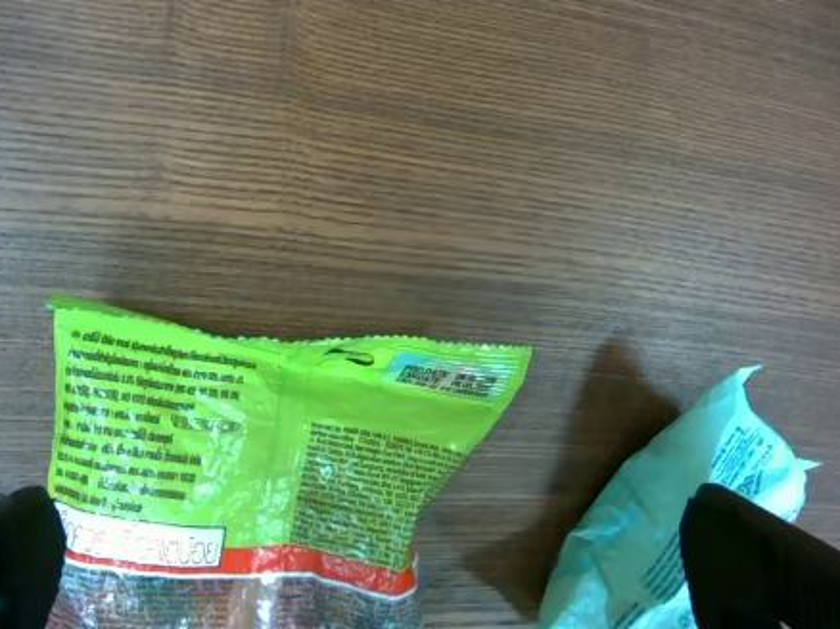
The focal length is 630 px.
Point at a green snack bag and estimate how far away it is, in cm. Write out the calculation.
Location: (256, 455)
Opposite edges: (50, 469), (447, 478)
Span in the image = √((447 - 50)² + (478 - 469)²) = 397 px
True span ≈ 11.8 cm
Distance from the camera = focal length × true span / span in the image = 630 × 11.8 / 397 = 18.7 cm
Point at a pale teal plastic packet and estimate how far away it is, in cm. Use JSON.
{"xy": [618, 593], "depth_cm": 21.4}
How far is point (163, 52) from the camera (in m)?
0.20
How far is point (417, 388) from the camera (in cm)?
19.5
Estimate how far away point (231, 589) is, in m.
0.18
